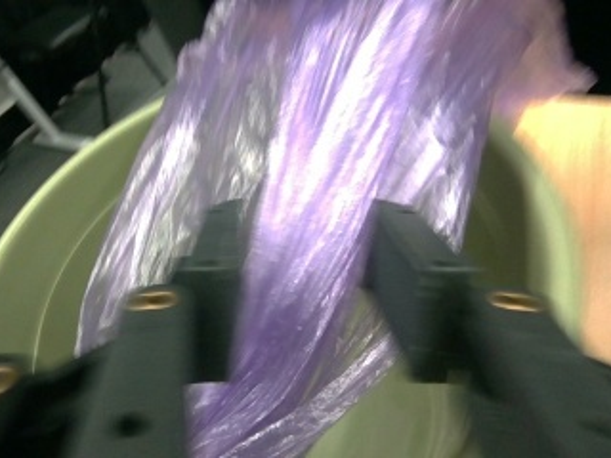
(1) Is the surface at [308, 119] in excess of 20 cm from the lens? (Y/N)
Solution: N
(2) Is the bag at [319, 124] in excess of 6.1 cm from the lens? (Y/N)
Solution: Y
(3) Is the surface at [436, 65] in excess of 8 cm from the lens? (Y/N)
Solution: Y
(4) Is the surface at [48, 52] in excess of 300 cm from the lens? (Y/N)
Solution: N
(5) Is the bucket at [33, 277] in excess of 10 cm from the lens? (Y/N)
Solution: Y
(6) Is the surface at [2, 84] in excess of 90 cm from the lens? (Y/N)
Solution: Y
